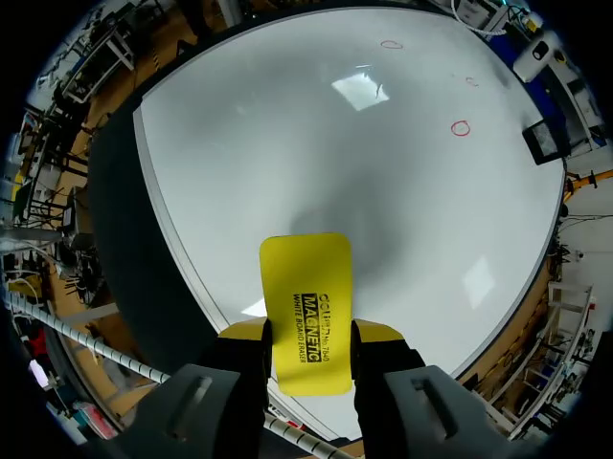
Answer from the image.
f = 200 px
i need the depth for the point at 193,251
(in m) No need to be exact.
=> 0.17 meters
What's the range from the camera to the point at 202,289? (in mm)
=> 165 millimeters
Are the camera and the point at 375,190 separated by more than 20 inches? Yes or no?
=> No
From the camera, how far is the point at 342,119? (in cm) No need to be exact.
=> 17 centimeters
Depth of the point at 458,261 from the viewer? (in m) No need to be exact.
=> 0.17 meters
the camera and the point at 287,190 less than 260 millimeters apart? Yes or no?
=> Yes
